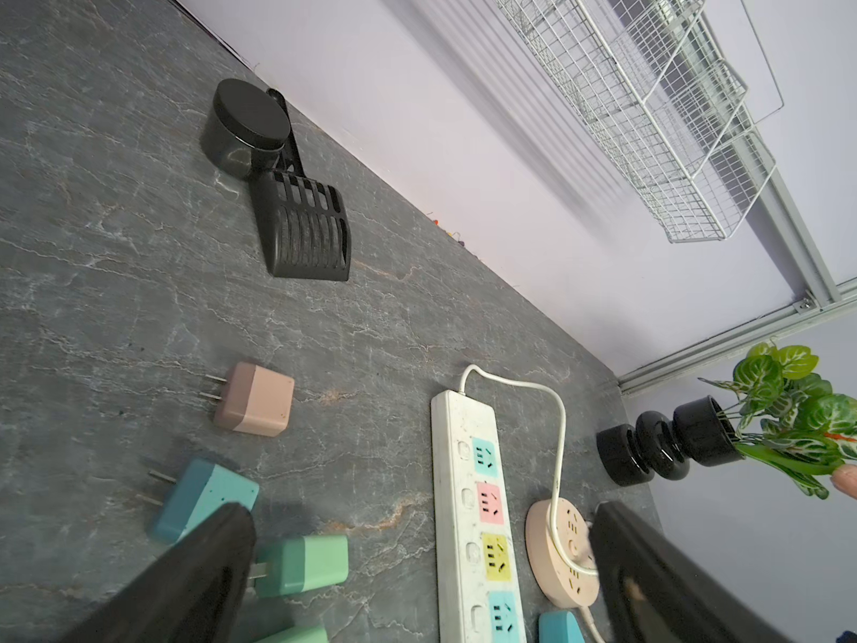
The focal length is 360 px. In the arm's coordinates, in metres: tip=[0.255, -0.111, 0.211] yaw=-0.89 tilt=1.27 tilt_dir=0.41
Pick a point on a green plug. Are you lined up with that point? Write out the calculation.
Green plug: pixel (302, 563)
Spot straight below the gripper: (195, 585)
Gap right in the picture ≈ 0.042 m
Gap up in the picture ≈ 0.009 m
Picture right, in the arm's axes = (cos(yaw), sin(yaw)) = (cos(-0.89), sin(-0.89)) = (0.629, -0.777)
Picture up, in the arm's axes = (-sin(yaw), cos(yaw)) = (0.777, 0.629)
Move = gap right * picture right + gap up * picture up = 0.042 * (0.629, -0.777) + 0.009 * (0.777, 0.629) = (0.033, -0.027) m
New position = tip + move = (0.255, -0.111) + (0.033, -0.027) = (0.288, -0.138) m
Length of the move = sqrt(0.033^2 + (-0.027)^2) = 0.043 m
Lined up (within 0.02 m)? 0.043 >= 0.02, so no
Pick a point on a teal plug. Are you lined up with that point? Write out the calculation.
Teal plug: pixel (209, 485)
Spot straight below the gripper: (195, 585)
Gap right in the picture ≈ -0.015 m, ignoring height (the point only appears right of the landing spot because of the viewpoint)
Gap up in the picture ≈ 0.043 m
Picture right, in the arm's axes = (cos(yaw), sin(yaw)) = (cos(-0.89), sin(-0.89)) = (0.629, -0.777)
Picture up, in the arm's axes = (-sin(yaw), cos(yaw)) = (0.777, 0.629)
Move = gap right * picture right + gap up * picture up = -0.015 * (0.629, -0.777) + 0.043 * (0.777, 0.629) = (0.024, 0.039) m
New position = tip + move = (0.255, -0.111) + (0.024, 0.039) = (0.279, -0.072) m
Length of the move = sqrt(0.024^2 + 0.039^2) = 0.046 m
Lined up (within 0.02 m)? 0.046 >= 0.02, so no
